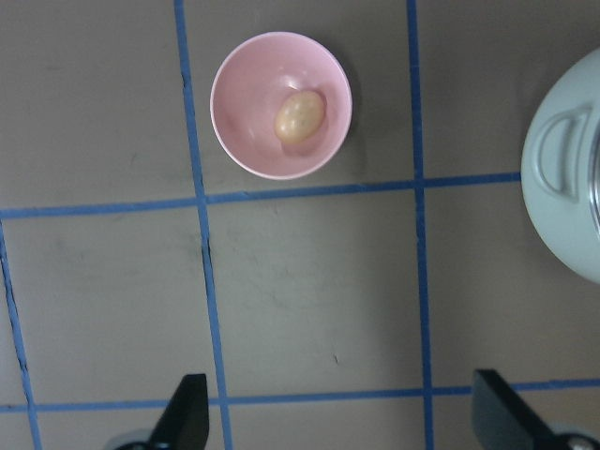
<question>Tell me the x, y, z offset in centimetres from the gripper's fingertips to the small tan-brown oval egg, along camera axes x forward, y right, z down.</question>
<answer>(26.3, -1.7, -16.1)</answer>
